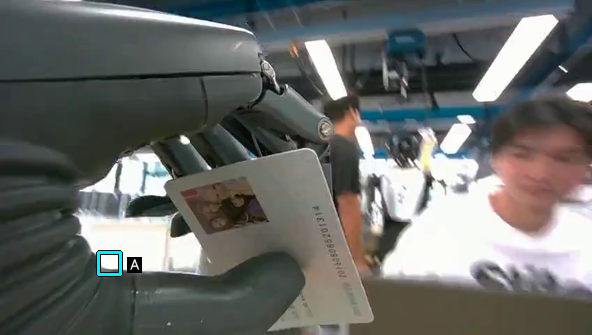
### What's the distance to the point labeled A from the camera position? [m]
That's 0.569 meters.

